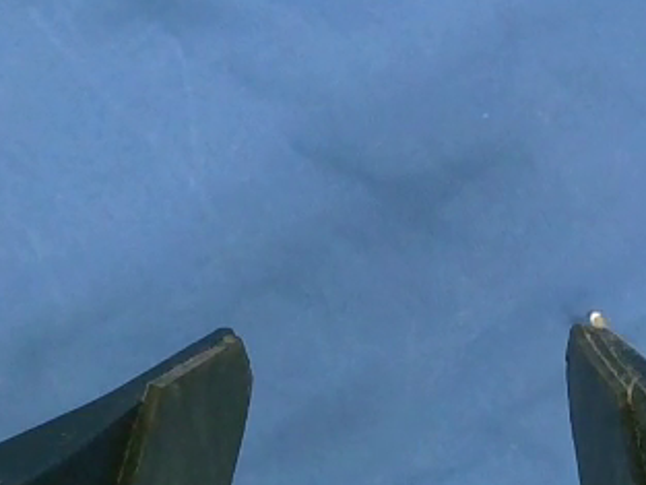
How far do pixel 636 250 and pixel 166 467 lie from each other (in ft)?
0.572

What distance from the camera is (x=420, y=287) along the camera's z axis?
0.769 ft

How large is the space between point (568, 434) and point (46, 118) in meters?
0.173

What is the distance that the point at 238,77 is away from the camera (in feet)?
0.758

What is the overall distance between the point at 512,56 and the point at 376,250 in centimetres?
7.0

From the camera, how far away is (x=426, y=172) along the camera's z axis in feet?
0.766

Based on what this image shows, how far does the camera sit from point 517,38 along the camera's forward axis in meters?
0.233

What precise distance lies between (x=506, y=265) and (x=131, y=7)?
0.127m

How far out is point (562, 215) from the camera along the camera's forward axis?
0.235m

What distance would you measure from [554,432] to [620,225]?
6.6 cm

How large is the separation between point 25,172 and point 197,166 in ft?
0.146

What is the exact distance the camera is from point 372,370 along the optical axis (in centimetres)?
23.5

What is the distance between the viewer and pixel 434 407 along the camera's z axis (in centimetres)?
23.5

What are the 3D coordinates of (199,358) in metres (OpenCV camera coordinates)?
(-0.018, 0.018, 0.127)

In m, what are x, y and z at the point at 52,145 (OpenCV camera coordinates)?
(-0.072, -0.026, 0.230)

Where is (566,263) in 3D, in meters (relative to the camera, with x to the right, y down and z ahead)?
(0.073, 0.006, 0.235)

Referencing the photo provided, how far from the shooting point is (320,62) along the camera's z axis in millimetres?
231

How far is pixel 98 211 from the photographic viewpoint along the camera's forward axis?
9.10 inches
